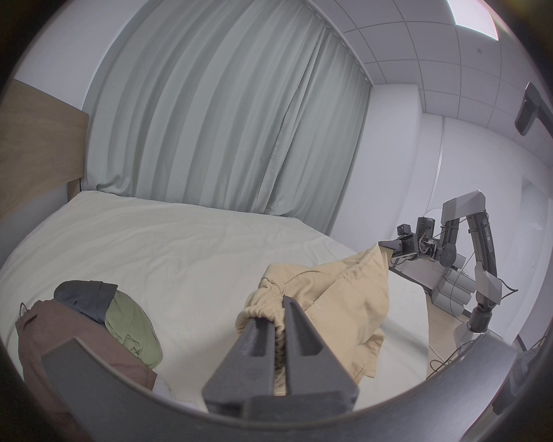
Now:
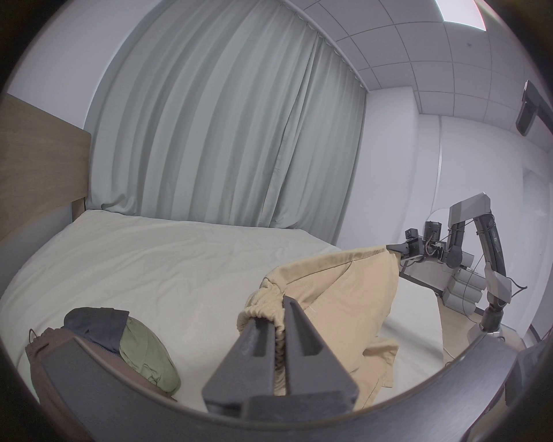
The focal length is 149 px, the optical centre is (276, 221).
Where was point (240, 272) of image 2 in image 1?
[230, 254]
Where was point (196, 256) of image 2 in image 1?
[188, 237]
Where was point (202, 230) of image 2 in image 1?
[196, 213]
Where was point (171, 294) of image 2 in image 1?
[160, 271]
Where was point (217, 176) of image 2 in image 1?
[214, 159]
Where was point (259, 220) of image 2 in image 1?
[254, 206]
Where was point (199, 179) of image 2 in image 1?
[195, 162]
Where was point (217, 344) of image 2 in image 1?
[202, 320]
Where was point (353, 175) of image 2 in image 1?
[351, 168]
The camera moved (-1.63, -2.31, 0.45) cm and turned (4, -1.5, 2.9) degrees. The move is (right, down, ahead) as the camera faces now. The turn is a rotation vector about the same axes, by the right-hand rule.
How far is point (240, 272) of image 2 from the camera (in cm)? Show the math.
Same point in image 1: (230, 254)
Lens distortion: small
Corrected for the turn = (230, 254) rotated by (-4, 1.5, -2.9) degrees = (235, 267)
Shift in x = 235 - 240 = -5 px, too small to triangulate
Depth: about 56.6 cm
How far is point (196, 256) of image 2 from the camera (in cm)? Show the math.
Same point in image 1: (188, 237)
Lens distortion: too large to triangulate
Depth: about 58.4 cm
